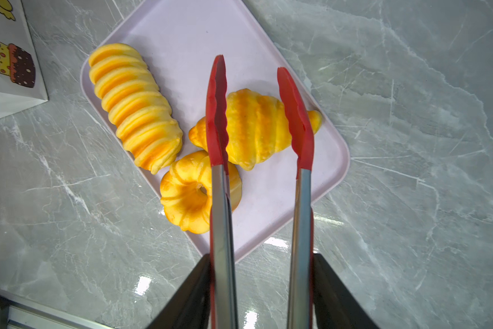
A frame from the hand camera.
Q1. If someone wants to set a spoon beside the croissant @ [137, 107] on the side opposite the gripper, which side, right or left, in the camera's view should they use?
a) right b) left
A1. b) left

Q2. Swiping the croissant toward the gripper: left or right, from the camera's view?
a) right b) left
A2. a) right

